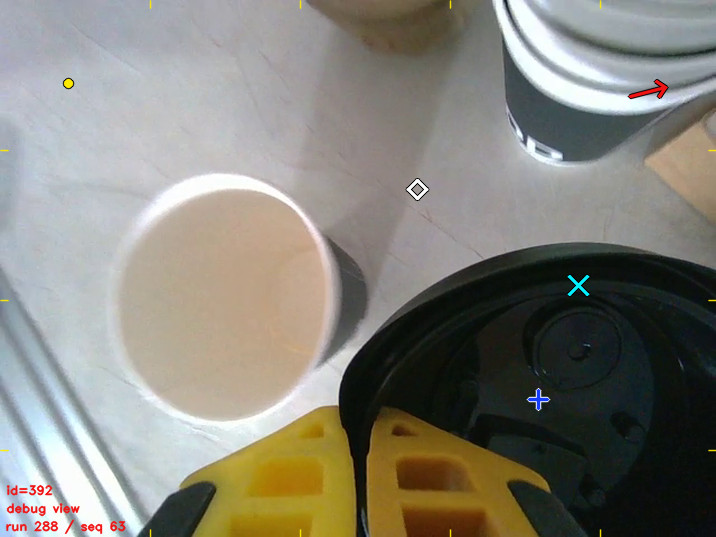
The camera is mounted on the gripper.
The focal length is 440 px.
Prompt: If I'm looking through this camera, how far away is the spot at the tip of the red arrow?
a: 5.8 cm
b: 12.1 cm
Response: b

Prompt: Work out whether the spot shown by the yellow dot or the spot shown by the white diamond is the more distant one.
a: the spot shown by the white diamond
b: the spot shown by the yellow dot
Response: b

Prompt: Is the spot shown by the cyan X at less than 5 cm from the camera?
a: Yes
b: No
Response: b

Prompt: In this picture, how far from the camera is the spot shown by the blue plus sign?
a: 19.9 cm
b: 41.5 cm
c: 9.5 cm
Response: c

